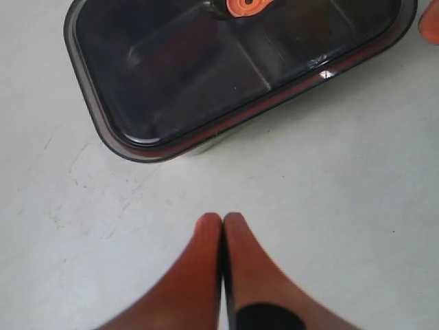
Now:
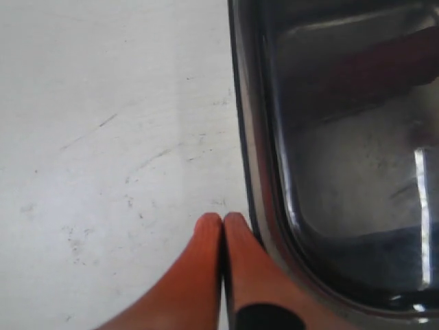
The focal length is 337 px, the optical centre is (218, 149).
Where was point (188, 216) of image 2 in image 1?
[110, 174]
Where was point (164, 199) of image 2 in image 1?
[94, 171]
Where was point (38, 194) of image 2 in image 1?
[25, 201]
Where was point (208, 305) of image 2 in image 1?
on the gripper
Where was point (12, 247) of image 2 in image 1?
[20, 236]
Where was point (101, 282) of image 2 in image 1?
[76, 231]
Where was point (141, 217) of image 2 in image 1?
[85, 187]
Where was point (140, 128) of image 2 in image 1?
[67, 140]
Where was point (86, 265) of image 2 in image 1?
[64, 226]
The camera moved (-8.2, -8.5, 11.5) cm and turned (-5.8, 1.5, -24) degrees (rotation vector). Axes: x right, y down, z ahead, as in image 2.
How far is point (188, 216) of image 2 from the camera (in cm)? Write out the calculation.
Same point in image 1: (110, 174)
Lens distortion: small
With the camera's turn undone = (110, 174) rotated by (5.8, -1.5, 24) degrees = (106, 92)
Shift in y = 92 - 216 = -124 px
Pixels from centre = 92 - 149 = -57 px
Depth = (focal length * move down - pixels from centre * move ahead) / shift = (337 * (-8.5) - (-57) * 11.5) / (-124) = (-2864.5 - (-655.5)) / (-124) = -2209 / (-124) = 17.8 cm
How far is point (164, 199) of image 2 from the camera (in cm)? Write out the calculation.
Same point in image 1: (94, 171)
Lens distortion: small
With the camera's turn undone = (94, 171) rotated by (5.8, -1.5, 24) degrees = (92, 83)
Shift in y = 83 - 199 = -116 px
Pixels from centre = 83 - 149 = -66 px
Depth = (focal length * move down - pixels from centre * move ahead) / shift = (337 * (-8.5) - (-66) * 11.5) / (-116) = (-2864.5 - (-759)) / (-116) = -2105.5 / (-116) = 18.2 cm
